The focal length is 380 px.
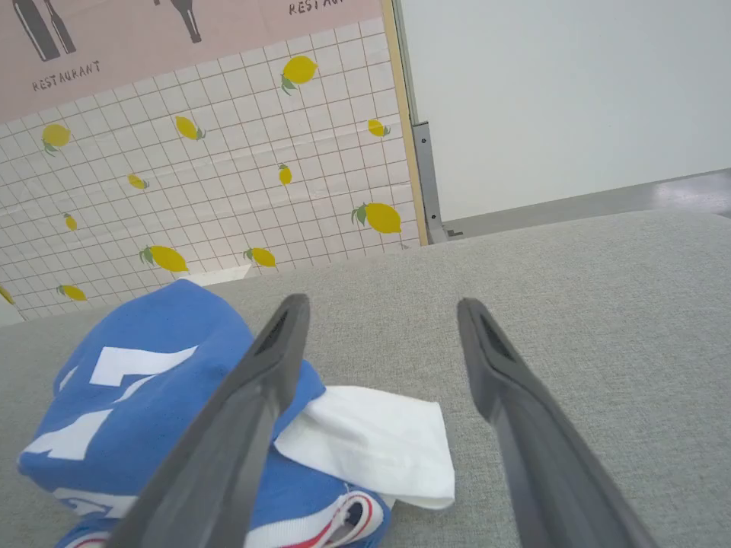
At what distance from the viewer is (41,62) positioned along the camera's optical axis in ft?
2.475

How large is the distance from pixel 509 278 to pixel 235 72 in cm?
71.3

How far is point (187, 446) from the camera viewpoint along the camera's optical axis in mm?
61

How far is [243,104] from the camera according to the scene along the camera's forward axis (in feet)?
2.604

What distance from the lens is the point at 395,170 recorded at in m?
0.852

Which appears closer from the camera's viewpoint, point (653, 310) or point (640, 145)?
point (653, 310)

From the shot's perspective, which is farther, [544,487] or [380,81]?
[380,81]

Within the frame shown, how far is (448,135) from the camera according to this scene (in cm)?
97.9

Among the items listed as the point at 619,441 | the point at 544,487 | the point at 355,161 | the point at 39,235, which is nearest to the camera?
the point at 544,487

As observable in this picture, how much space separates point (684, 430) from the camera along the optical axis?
191 mm

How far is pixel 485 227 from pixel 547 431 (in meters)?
1.077

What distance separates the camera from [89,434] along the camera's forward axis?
0.521 feet

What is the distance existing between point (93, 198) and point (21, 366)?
0.671 meters

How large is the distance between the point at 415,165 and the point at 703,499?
2.509 ft

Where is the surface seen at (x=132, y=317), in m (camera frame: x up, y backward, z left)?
(-0.027, -0.239, 0.147)

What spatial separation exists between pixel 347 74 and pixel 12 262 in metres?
1.041

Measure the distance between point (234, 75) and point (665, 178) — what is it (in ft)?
3.732

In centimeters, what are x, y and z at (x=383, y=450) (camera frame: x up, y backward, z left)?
(-8.4, -17.8, -0.9)

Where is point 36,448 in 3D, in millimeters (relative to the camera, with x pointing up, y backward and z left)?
(-75, -158, 140)

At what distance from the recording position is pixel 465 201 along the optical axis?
42.20 inches

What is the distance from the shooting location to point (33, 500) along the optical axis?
0.234 meters

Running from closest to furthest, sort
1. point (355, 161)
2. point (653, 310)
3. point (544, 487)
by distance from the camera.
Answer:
point (544, 487) < point (653, 310) < point (355, 161)

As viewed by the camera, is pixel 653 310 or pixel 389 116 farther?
pixel 389 116
